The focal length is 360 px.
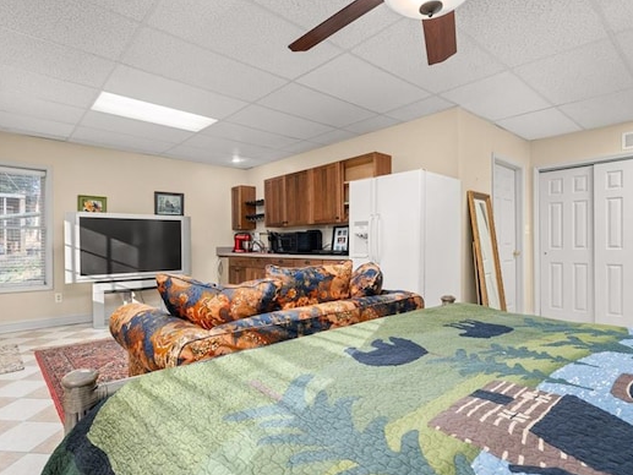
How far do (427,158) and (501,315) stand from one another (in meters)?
2.70

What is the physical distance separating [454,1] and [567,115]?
337 cm

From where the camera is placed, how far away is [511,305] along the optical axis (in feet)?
16.2

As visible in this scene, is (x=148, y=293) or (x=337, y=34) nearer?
(x=337, y=34)

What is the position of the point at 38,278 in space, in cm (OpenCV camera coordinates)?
(-375, 55, 458)

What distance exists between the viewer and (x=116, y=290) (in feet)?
15.4

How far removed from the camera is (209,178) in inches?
245

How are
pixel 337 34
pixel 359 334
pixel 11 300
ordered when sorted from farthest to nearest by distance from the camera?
pixel 11 300 > pixel 337 34 > pixel 359 334

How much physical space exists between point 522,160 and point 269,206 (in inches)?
143

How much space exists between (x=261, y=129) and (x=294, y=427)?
4.20 metres

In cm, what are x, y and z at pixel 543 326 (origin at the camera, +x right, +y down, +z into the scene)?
(98, 39, 164)

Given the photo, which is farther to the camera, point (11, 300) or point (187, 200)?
point (187, 200)

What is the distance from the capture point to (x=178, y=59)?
2.75 metres

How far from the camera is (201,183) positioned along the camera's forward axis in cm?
612

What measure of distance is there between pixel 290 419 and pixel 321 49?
2674mm

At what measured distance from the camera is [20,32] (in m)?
2.31

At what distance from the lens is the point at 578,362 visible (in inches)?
43.0

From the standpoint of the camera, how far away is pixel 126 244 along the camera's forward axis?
4862 millimetres

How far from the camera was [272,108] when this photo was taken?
12.5 ft

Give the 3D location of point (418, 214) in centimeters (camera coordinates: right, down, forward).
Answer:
(95, -21, 352)

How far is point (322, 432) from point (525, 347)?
0.92 meters

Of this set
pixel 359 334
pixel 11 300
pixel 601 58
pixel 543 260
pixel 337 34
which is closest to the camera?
pixel 359 334

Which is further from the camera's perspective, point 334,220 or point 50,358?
point 334,220
